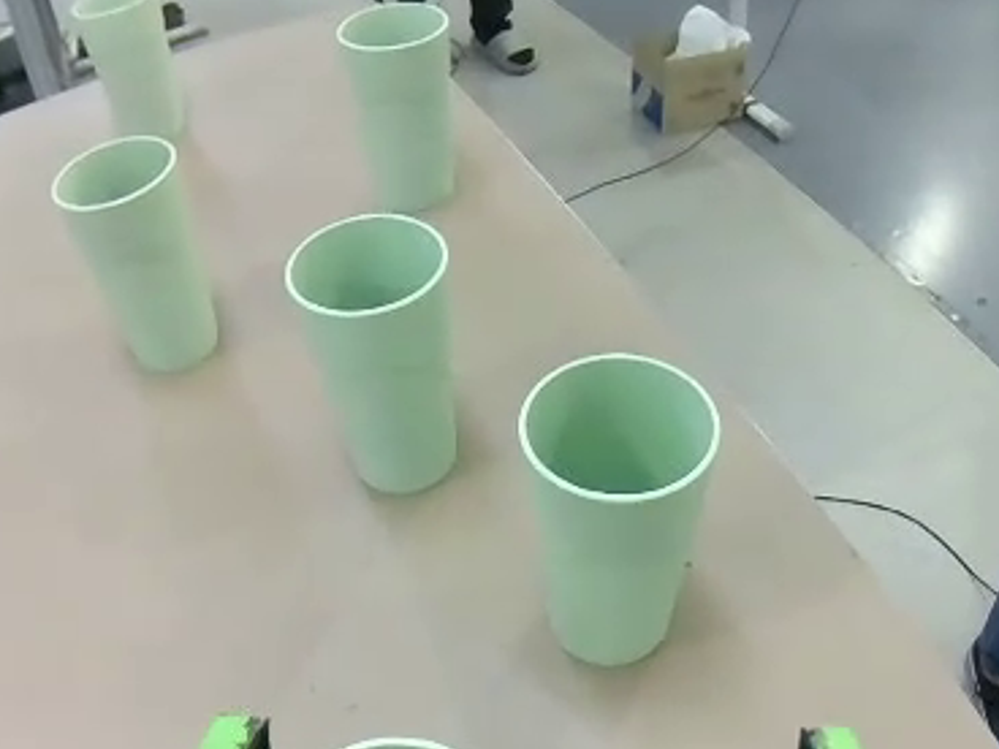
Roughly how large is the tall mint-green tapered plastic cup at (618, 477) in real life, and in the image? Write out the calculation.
True span ≈ 15.7 cm
Edges: (618, 356), (618, 663)
Span in the image = 663 - 356 = 307 px
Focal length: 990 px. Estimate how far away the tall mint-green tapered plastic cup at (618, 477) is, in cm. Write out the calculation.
Distance from the camera = focal length × true span / span in the image = 990 × 15.7 / 307 = 50.6 cm
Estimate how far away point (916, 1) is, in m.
2.681
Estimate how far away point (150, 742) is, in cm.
54.6
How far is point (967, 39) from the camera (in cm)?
246.6
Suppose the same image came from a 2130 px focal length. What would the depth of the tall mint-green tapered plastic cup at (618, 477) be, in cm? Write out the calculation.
Distance from the camera = focal length × true span / span in the image = 2130 × 15.7 / 307 = 108.9 cm
